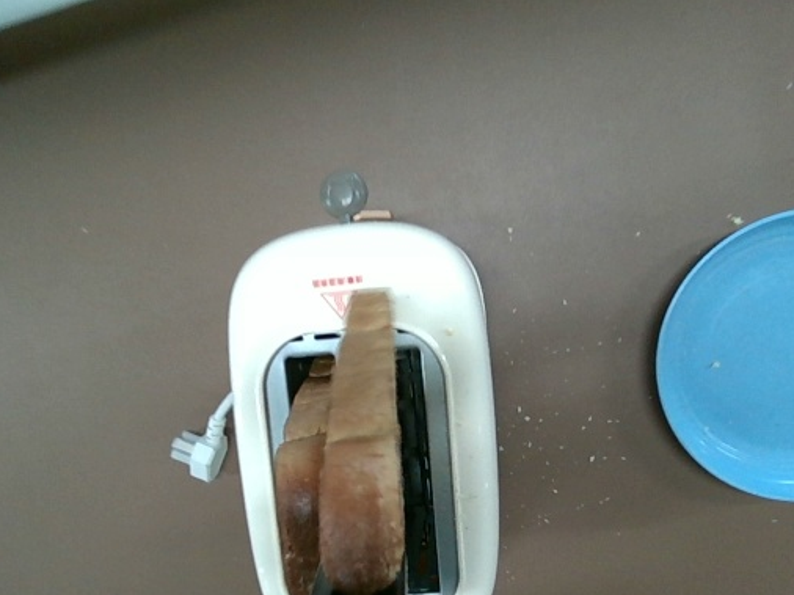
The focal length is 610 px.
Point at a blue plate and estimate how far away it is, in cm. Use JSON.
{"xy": [777, 349], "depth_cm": 42.0}
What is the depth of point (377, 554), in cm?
13.0
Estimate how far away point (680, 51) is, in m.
0.41
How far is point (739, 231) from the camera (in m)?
0.39
